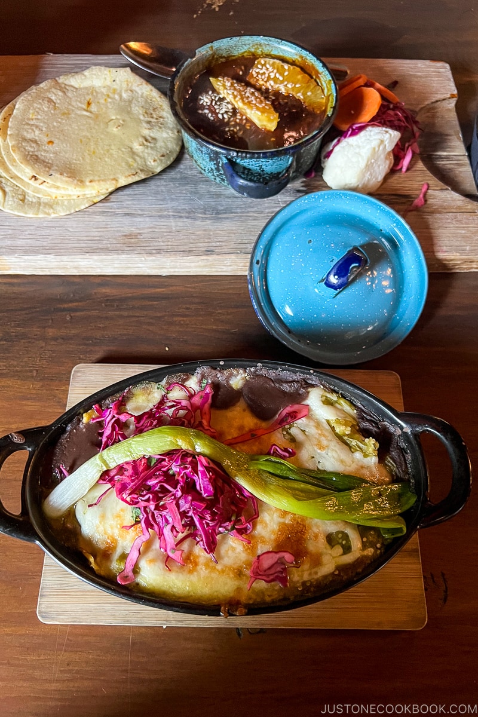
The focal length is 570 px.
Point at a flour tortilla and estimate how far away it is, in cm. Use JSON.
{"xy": [94, 130], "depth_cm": 45.8}
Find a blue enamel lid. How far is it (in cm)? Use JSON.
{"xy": [337, 276], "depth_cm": 39.9}
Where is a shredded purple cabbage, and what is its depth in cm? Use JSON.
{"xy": [180, 504], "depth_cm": 31.4}
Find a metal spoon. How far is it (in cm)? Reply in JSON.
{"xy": [173, 57], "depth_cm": 46.1}
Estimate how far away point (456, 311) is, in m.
0.447
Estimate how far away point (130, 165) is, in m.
0.447
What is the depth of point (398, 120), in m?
0.456
